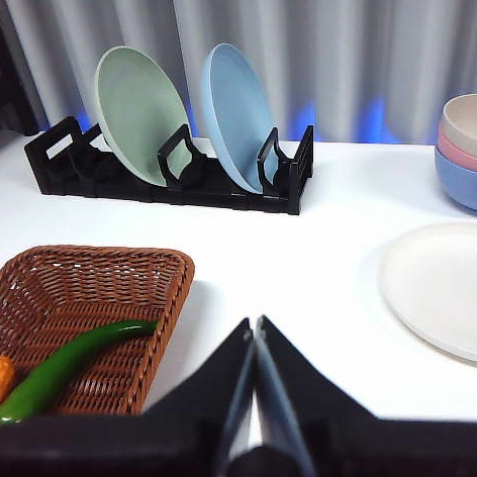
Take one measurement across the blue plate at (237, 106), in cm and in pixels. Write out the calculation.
True size ≈ 19.2 cm
Edge pixels: (214, 46), (261, 192)
Size in pixels = √((261 - 214)² + (192 - 46)²) = 153 px
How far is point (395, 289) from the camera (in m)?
0.48
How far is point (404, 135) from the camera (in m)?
0.76
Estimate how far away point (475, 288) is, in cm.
47.7
